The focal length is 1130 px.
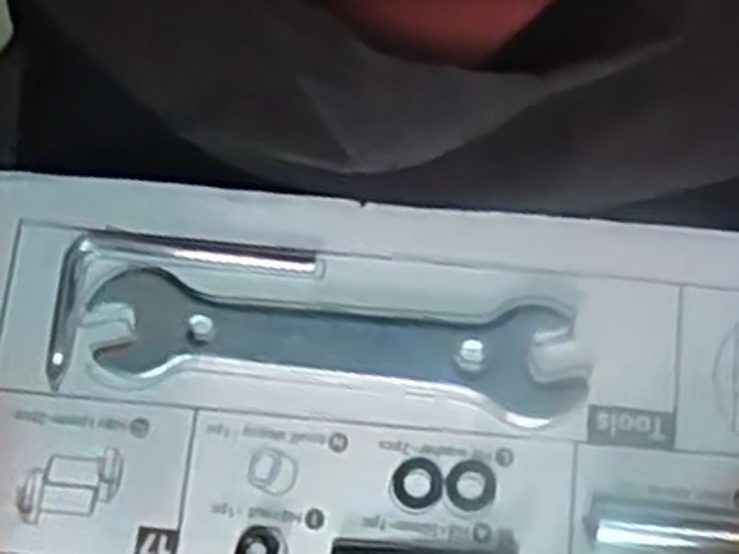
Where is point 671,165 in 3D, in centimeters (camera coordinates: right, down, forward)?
(8.2, -3.0, 30.3)

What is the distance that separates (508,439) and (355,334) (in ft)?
0.190

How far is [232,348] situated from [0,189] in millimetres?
94

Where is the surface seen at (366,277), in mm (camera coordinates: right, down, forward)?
(-1, 0, 362)

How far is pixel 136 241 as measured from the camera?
0.367m

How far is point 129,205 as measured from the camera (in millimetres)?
371

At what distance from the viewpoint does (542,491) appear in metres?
0.346

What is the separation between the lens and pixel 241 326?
0.358 m

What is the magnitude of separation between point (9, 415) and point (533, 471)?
0.163 meters

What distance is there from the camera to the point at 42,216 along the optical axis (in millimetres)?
370

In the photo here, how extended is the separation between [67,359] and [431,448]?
0.117m

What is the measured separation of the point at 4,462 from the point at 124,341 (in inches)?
1.99

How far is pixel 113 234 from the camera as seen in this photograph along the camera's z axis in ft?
1.205

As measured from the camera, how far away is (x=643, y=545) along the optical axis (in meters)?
0.340

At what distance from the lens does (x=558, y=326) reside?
1.168 ft

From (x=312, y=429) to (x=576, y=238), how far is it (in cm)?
10.5

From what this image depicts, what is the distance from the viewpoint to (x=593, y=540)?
0.341 meters

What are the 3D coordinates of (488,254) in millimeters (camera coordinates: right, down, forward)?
(38, -7, 363)
